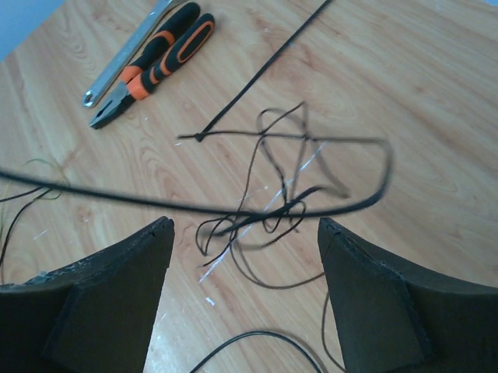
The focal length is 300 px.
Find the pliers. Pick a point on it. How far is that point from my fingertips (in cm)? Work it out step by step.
Where the fingertips would meet: pixel (233, 224), depth ≈ 14.9 cm
Pliers: pixel (177, 40), depth ≈ 38.3 cm
Forward = object depth - fingertip depth = 38.3 - 14.9 = 23.4 cm
Right of the fingertips ≈ -8.2 cm
Down from the fingertips ≈ -20.3 cm
Distance = √(forward² + right² + down²) = √(23.4² + (-8.2)² + (-20.3)²) = 32.0 cm
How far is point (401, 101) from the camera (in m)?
0.259
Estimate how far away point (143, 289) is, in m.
0.107
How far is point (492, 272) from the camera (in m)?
0.199
